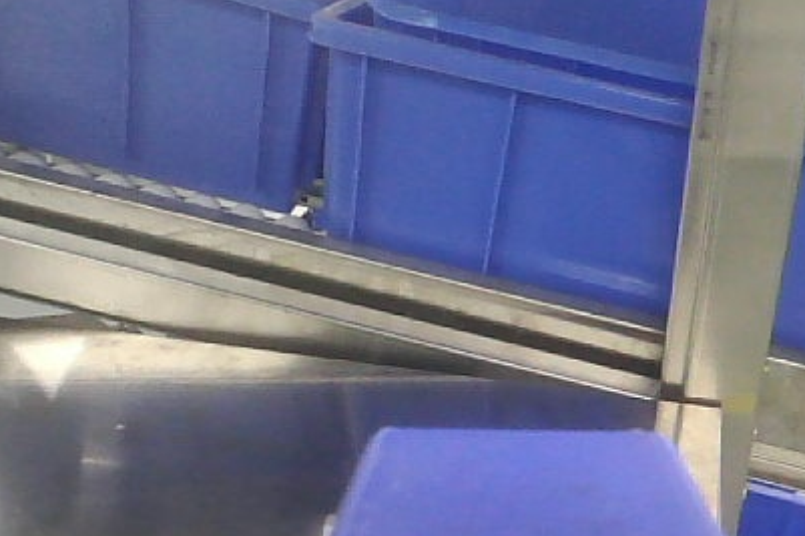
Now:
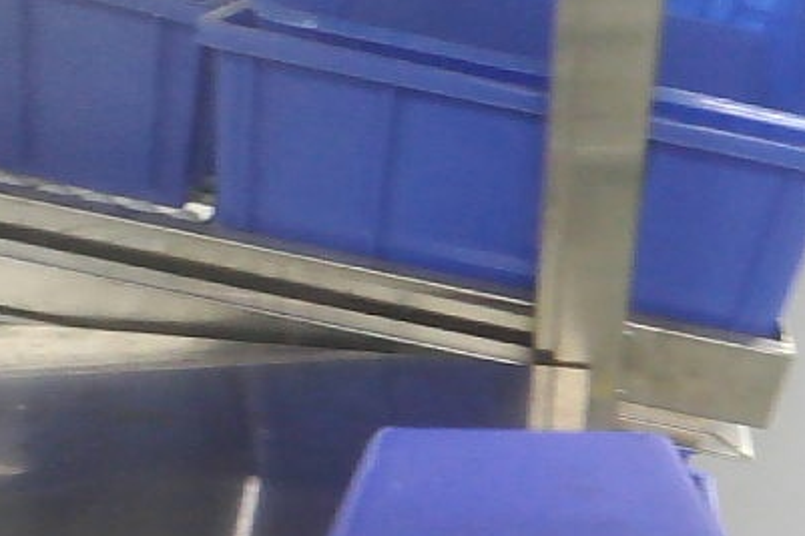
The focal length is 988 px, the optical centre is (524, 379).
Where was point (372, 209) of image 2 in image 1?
[488, 222]
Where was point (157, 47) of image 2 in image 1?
[270, 44]
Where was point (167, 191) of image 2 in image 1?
[274, 195]
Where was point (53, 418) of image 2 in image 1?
[149, 440]
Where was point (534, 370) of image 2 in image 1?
[661, 406]
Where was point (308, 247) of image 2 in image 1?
[418, 261]
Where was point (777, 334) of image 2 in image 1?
out of view
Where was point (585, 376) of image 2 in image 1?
[716, 414]
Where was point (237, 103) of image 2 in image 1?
[352, 106]
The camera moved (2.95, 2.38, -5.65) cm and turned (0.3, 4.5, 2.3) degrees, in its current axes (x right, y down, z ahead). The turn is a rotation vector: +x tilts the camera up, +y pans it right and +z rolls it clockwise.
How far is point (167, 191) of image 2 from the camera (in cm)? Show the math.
In image 1: (274, 195)
Lens distortion: small
With the camera's turn undone = (274, 195) rotated by (-0.3, -4.5, -2.3) degrees = (183, 208)
Disparity in y = 208 - 191 = 17 px
Pixels from centre = 208 - 379 = -171 px
Depth = (focal length × move down - pixels from centre × move ahead) / disparity = (988 × 2.38 - (-171) × (-5.65)) / 17 = (2351.44 - 966.15) / 17 = 1385.29 / 17 = 81.5 cm
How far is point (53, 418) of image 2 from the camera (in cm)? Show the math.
In image 1: (149, 440)
Lens distortion: small
With the camera's turn undone = (149, 440) rotated by (-0.3, -4.5, -2.3) degrees = (60, 464)
Disparity in y = 464 - 418 = 46 px
Pixels from centre = 464 - 379 = 85 px
Depth = (focal length × move down - pixels from centre × move ahead) / disparity = (988 × 2.38 - 85 × (-5.65)) / 46 = (2351.44 - (-480.25)) / 46 = 2831.69 / 46 = 61.6 cm
